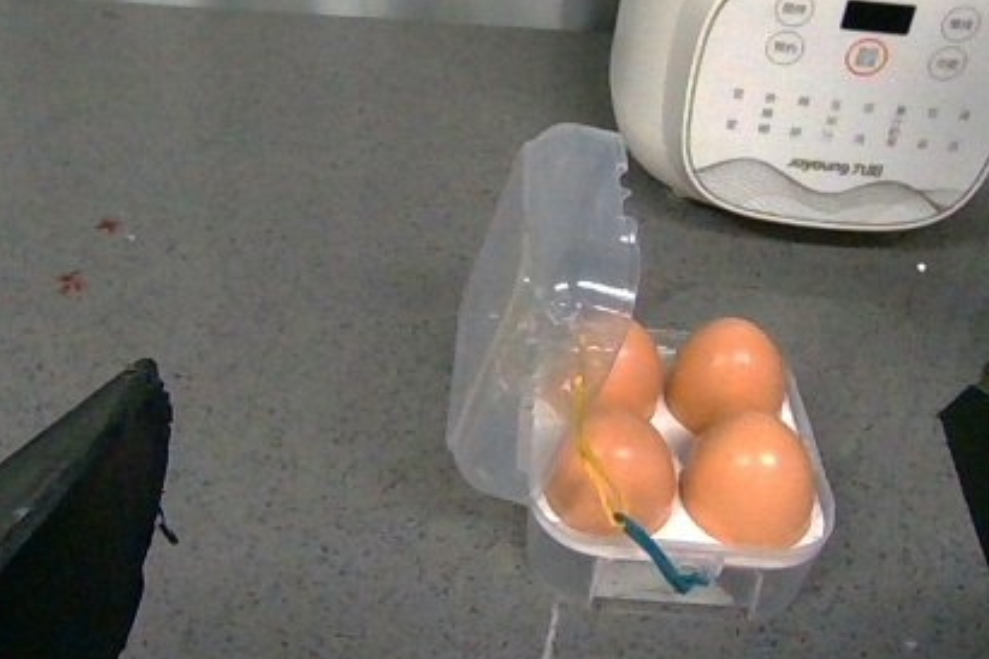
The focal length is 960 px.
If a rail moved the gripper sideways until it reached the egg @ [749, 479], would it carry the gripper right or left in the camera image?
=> right
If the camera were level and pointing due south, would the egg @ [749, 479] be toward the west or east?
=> west
